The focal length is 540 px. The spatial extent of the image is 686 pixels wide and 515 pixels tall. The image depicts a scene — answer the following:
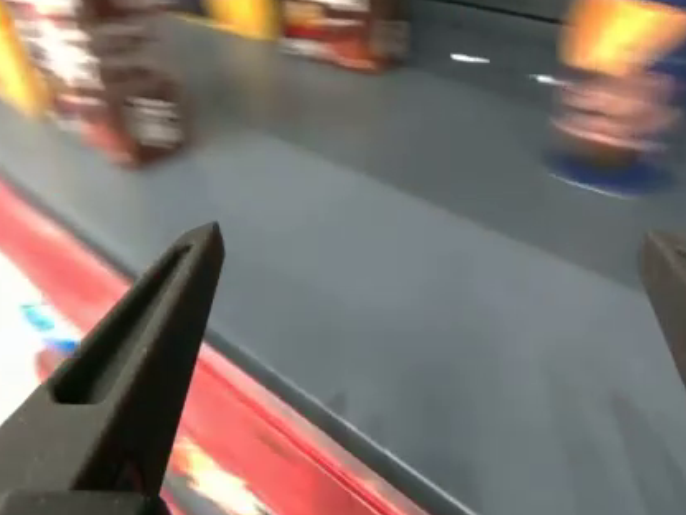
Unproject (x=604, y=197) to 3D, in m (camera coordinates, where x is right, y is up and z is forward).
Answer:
(0.145, 0.033, 0.286)

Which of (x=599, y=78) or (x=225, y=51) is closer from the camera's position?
(x=599, y=78)

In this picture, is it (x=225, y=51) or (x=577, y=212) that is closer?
(x=577, y=212)

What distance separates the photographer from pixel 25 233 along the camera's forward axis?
328 mm

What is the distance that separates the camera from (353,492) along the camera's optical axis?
199mm

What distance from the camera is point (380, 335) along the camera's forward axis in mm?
230

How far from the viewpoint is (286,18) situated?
0.465 meters

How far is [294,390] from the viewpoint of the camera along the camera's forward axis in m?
0.215

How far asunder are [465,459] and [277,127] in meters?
0.264

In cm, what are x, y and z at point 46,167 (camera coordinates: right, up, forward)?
(-18.1, 5.5, 35.1)

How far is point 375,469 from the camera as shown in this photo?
19.3 centimetres

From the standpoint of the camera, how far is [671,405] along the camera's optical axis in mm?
191

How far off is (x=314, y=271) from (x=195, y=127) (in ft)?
0.574

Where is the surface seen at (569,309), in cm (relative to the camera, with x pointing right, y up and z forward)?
(10.1, -2.3, 23.0)

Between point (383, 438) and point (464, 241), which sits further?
point (464, 241)

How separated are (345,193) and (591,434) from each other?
18.2 centimetres

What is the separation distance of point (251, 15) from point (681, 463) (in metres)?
0.486

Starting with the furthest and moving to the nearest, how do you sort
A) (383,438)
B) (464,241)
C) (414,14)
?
1. (414,14)
2. (464,241)
3. (383,438)

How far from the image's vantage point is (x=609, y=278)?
241mm

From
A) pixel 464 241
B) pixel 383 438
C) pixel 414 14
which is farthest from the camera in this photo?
pixel 414 14

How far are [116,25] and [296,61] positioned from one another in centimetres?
19.8

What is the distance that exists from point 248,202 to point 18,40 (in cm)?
18.7

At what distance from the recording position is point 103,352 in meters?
0.090
